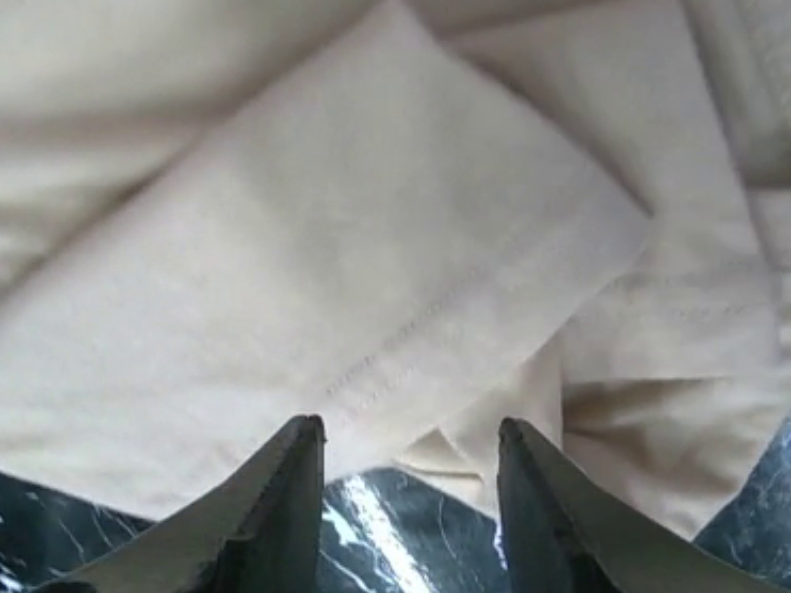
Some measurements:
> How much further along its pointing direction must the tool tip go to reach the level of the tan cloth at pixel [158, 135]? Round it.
3 in
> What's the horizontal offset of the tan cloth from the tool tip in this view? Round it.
2 in to the left
